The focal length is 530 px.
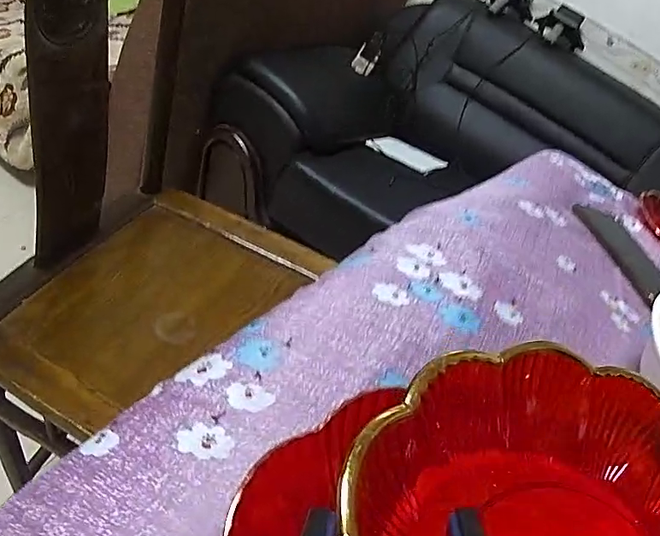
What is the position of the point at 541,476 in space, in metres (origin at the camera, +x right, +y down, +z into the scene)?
(0.067, 0.065, 0.148)

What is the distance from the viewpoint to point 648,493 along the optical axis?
0.149 meters

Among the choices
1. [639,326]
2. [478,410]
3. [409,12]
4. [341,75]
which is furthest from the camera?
[409,12]

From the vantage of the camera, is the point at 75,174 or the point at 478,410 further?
the point at 75,174

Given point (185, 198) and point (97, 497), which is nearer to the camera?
point (97, 497)

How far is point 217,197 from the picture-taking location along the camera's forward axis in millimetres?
1387

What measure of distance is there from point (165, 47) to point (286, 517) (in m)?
0.683

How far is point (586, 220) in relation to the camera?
0.506m

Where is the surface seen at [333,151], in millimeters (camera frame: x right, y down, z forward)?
(5, -286, 1266)

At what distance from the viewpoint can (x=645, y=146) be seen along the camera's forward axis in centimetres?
126.1

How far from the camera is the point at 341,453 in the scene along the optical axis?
0.504 feet

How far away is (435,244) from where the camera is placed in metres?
0.349

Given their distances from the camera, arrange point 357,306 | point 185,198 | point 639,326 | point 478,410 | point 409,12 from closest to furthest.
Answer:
point 478,410 < point 357,306 < point 639,326 < point 185,198 < point 409,12

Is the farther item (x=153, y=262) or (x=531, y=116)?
(x=531, y=116)

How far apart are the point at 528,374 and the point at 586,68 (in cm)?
152.9

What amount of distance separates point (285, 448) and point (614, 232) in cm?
49.3

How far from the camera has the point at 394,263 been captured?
1.029 feet

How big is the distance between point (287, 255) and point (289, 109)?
55.7 cm

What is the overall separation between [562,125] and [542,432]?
55.72 inches

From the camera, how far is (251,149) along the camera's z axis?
126.4 cm

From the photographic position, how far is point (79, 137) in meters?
0.560

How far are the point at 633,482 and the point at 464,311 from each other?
0.155 meters

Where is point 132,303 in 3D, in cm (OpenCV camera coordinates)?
(-24.0, 3.4, 60.5)
